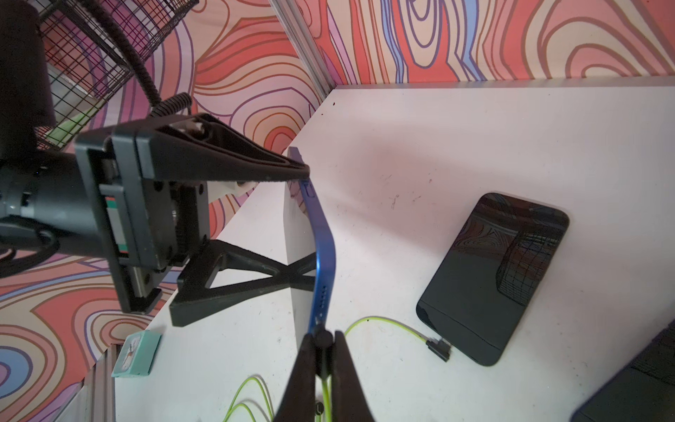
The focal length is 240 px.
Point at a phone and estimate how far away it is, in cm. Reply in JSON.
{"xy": [479, 292], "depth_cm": 21.9}
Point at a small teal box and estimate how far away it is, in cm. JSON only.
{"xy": [137, 353], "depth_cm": 37.9}
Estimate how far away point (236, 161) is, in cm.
12.3
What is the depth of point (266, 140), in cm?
56.9
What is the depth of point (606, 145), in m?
0.233
